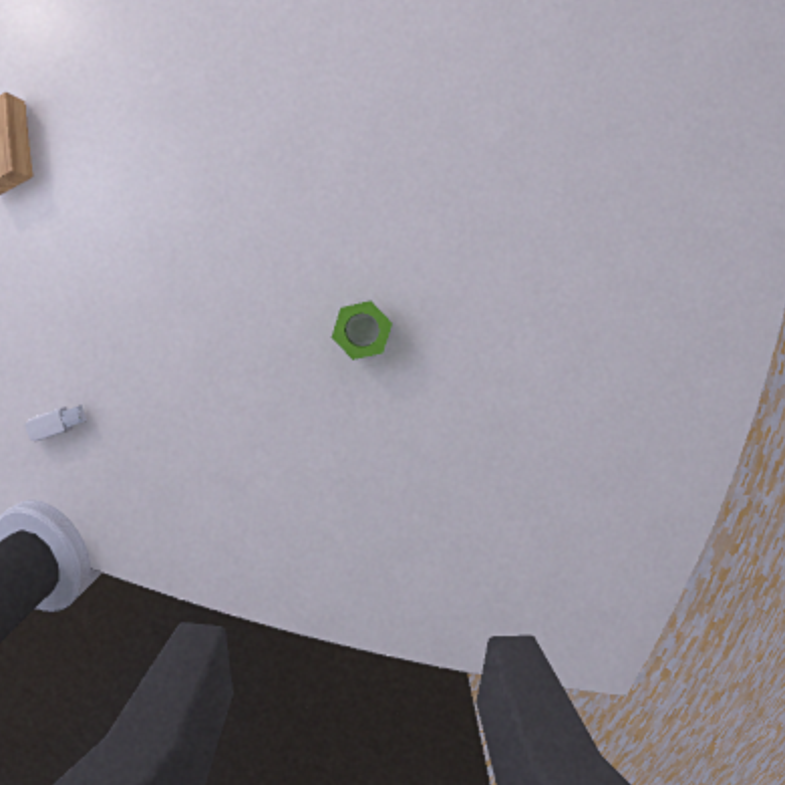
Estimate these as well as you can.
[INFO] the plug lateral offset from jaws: left: 8.6 inches
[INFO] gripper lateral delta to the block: left: 10.0 inches
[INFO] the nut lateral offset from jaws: left: 0.5 inches
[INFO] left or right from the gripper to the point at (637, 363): right
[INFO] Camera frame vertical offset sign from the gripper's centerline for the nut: up
